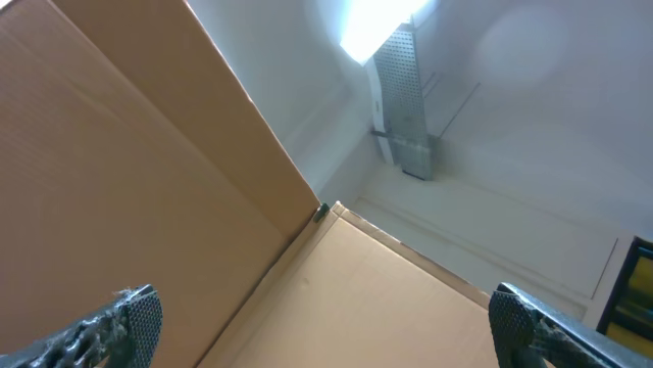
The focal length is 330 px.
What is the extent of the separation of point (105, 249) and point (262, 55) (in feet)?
6.482

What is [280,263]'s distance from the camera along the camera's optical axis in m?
0.932

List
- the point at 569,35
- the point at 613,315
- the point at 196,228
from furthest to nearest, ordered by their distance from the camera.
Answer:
the point at 613,315, the point at 569,35, the point at 196,228

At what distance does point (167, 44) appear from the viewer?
1.657 feet

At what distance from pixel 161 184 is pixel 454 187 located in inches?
107.17

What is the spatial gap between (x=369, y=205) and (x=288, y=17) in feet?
5.738

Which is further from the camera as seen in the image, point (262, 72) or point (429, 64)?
point (429, 64)

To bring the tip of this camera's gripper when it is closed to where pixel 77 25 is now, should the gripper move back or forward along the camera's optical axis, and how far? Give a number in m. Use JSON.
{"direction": "forward", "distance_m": 0.321}

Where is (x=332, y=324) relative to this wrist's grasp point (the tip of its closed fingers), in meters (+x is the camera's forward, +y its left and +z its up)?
(0.777, -0.013, -0.334)

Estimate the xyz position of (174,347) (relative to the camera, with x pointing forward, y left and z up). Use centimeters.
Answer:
(73.7, 34.2, -36.3)

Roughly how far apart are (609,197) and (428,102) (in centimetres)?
147.5

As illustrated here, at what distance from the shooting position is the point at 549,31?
2001 millimetres

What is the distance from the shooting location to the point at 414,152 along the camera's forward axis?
288.4 cm

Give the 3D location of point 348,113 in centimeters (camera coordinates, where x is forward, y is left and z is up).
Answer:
(300.5, -19.1, 64.4)

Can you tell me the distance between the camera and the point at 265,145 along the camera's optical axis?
736 mm

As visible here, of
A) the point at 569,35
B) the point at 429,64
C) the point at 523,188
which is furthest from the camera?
the point at 429,64

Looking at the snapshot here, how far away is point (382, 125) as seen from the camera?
2946 mm

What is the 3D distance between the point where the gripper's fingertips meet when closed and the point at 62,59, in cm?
50.3

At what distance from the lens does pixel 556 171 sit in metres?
2.363

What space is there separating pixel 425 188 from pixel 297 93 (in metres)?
1.425

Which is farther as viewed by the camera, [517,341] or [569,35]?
[569,35]

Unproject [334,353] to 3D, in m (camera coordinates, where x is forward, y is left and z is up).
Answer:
(0.835, -0.017, -0.425)

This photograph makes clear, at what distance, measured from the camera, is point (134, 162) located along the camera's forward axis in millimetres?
534

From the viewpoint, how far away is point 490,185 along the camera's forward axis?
2776 millimetres

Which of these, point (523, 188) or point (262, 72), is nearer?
point (262, 72)

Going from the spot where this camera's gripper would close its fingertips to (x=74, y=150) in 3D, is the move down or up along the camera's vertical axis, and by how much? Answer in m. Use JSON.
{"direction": "up", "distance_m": 0.082}

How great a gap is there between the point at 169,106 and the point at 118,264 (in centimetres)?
28.6
